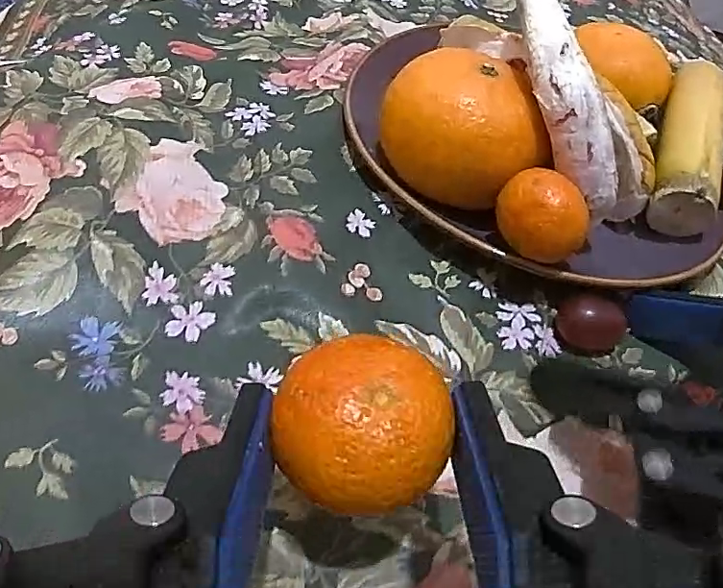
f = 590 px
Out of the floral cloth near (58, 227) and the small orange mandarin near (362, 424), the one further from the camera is the floral cloth.
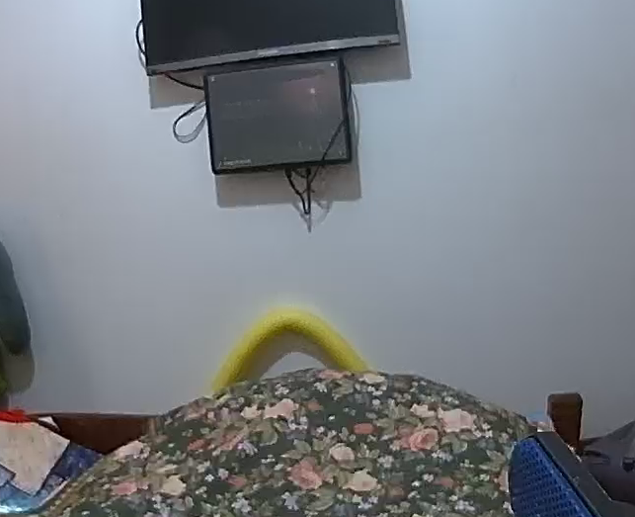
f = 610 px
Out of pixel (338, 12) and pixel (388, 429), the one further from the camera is pixel (338, 12).
